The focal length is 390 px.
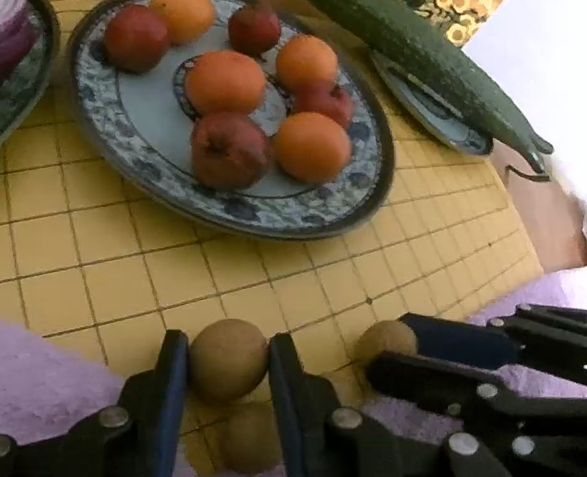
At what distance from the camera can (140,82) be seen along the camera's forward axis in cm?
16.3

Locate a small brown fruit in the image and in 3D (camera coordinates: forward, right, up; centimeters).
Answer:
[228,360], at (11.1, -1.9, -3.7)

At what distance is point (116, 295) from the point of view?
0.410 feet

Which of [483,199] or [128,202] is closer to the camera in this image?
[128,202]

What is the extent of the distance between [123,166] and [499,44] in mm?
440

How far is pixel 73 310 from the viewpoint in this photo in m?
0.115

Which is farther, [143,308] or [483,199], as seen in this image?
[483,199]

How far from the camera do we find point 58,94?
0.475 feet

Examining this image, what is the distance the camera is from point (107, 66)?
15.4 centimetres

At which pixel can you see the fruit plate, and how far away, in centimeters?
[114,129], 14.0 centimeters

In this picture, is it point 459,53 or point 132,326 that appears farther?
point 459,53

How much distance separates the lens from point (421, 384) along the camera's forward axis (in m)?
0.131

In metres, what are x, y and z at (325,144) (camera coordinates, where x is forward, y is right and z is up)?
(0.165, 0.015, 0.040)

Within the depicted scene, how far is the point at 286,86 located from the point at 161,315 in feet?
0.475

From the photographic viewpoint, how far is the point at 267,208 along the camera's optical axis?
164 mm

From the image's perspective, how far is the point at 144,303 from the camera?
0.129 m

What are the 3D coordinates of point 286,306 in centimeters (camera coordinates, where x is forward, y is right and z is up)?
(15.9, -0.2, -2.8)

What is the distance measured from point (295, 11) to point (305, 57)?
0.135 metres

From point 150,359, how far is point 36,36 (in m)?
0.158
